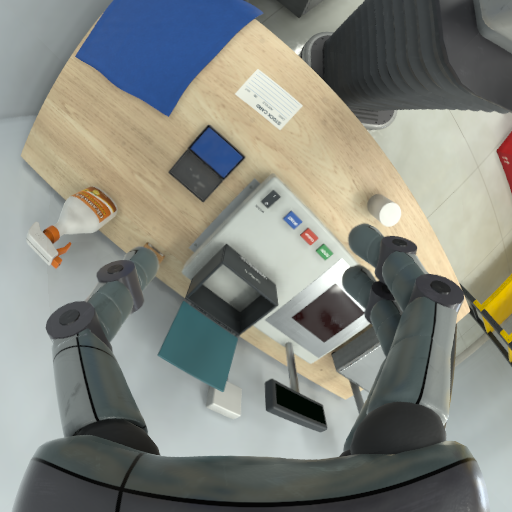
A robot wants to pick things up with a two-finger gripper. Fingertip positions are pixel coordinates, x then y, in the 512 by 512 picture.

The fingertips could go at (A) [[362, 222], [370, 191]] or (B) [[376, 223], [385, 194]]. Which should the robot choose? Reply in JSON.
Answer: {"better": "B", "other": "misses"}

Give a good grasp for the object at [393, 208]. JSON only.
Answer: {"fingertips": [[375, 223], [393, 197]]}

